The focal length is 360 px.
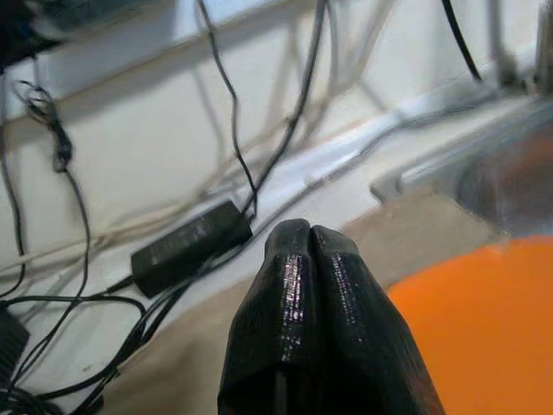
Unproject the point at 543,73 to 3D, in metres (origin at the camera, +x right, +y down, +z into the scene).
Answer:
(0.312, -0.157, 0.417)

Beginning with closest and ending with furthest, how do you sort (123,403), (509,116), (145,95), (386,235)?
(123,403) → (386,235) → (145,95) → (509,116)

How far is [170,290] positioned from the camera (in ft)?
1.207

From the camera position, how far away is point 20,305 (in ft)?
1.330

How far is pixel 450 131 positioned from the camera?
0.434 m

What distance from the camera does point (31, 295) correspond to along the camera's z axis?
0.396m

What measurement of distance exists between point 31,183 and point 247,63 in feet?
0.842

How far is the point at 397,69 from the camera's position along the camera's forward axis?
435 mm

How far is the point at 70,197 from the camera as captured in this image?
0.389 m

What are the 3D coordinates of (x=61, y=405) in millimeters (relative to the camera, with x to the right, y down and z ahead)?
(-181, 167, 302)

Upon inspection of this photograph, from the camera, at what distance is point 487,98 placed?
459 mm

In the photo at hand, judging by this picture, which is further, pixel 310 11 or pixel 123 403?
pixel 310 11

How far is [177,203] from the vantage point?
0.409 meters

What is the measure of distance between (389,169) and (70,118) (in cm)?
34.3

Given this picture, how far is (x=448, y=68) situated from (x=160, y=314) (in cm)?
44.6

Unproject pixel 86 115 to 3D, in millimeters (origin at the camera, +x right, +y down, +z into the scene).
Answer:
(-190, -91, 359)

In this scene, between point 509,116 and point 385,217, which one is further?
point 509,116

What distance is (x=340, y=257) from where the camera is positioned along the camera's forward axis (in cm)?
7.6

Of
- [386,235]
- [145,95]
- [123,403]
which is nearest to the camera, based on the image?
[123,403]

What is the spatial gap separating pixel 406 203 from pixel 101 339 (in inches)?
12.81

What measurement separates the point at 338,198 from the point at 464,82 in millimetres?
238

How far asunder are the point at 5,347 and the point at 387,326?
0.443 metres

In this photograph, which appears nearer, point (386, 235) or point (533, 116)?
point (386, 235)
